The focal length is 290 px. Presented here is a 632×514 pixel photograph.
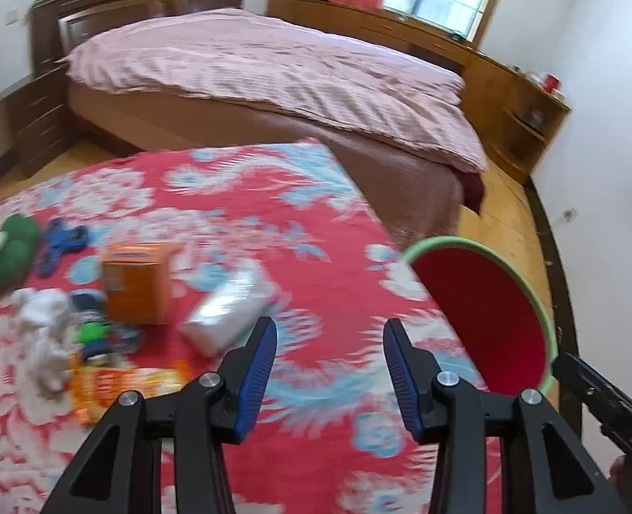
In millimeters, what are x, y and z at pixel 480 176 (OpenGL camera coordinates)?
(442, 217, -668)

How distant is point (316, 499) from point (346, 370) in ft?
0.320

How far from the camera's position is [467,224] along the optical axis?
4.317ft

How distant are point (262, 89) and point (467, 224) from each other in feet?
3.770

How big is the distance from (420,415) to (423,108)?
0.789 metres

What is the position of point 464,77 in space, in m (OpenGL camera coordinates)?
(1.405, 1.727, -2.107)

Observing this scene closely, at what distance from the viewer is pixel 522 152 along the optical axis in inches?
74.46

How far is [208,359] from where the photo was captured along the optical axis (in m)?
0.184

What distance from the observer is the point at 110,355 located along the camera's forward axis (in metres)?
0.156

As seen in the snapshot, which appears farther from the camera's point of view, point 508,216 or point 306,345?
point 508,216

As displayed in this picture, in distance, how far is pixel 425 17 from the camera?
7.397 ft

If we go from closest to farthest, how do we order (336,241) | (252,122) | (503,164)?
(336,241) < (252,122) < (503,164)

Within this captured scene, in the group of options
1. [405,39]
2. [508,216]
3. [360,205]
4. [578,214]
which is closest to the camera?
[360,205]

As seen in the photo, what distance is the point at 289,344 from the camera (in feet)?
0.669

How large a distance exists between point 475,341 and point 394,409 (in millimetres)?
317

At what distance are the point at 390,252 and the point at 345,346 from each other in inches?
4.58

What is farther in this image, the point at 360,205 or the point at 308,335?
the point at 360,205

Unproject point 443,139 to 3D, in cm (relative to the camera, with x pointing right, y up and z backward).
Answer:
(31.1, 28.9, -62.1)

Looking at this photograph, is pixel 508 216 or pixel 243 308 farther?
pixel 508 216

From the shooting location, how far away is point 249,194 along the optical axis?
0.302 meters

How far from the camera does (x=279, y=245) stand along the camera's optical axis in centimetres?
26.4

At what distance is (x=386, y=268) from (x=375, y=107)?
57.8cm

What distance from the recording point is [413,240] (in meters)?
0.748
